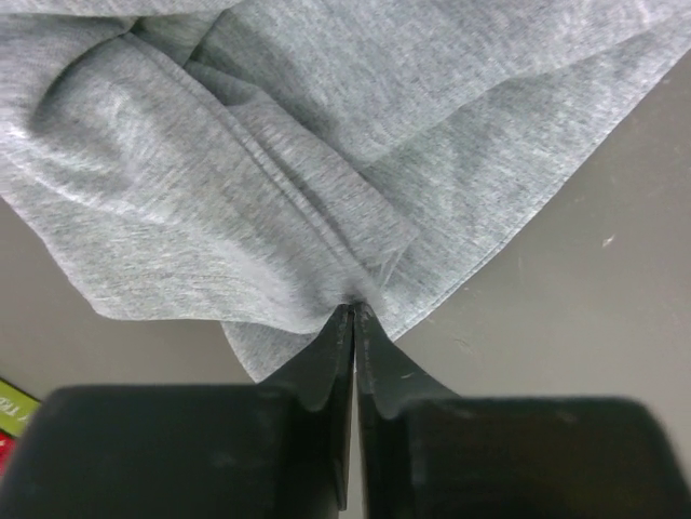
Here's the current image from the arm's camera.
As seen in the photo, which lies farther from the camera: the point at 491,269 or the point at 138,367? The point at 138,367.
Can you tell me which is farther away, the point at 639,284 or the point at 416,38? The point at 639,284.
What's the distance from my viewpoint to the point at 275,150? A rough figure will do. 119 mm.
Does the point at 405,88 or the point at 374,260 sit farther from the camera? The point at 374,260.
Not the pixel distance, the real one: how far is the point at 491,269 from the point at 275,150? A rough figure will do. 83 mm.
